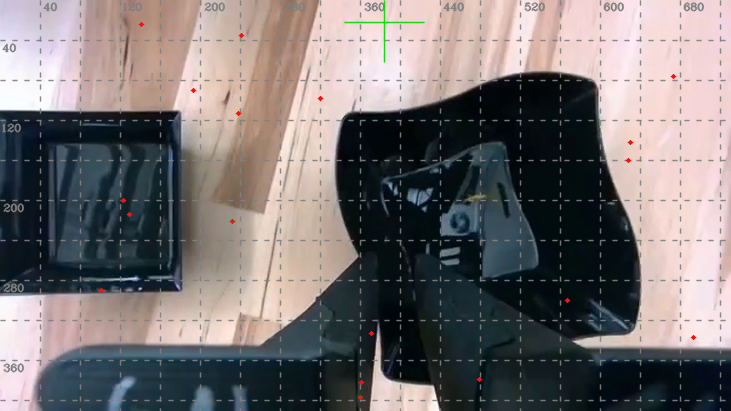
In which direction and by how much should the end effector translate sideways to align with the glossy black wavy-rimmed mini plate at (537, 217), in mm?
49 mm to the right
